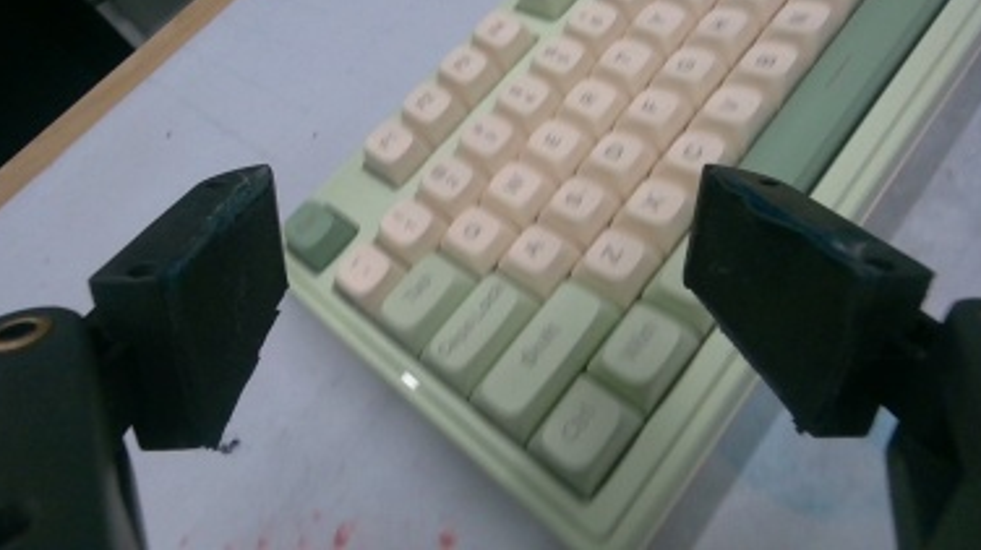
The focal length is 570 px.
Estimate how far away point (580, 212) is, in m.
0.155
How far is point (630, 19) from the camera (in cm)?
19.1
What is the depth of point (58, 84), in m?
1.411
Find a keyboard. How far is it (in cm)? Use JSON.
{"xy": [757, 48], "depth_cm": 16.6}
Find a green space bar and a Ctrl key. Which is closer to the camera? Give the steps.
Green space bar: at (799, 142), depth: about 14.7 cm
Ctrl key: at (588, 428), depth: about 12.6 cm
Depths: 12.6 < 14.7
Answer: Ctrl key
